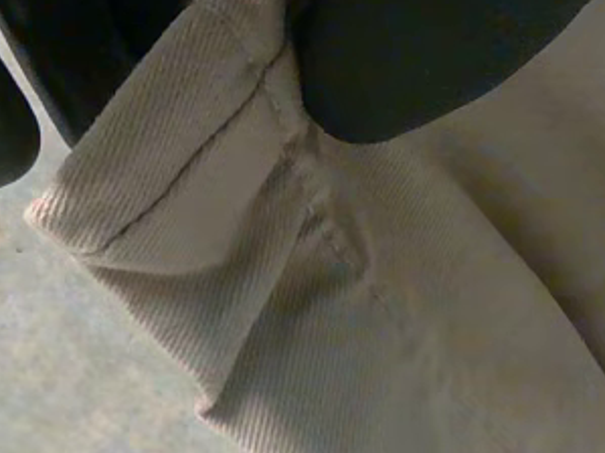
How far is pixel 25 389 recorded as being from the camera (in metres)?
0.675

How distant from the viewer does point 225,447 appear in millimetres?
712

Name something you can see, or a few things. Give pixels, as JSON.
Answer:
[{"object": "shorts", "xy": [458, 290]}]

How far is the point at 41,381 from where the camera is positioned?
677 mm

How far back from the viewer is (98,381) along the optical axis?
2.256 ft
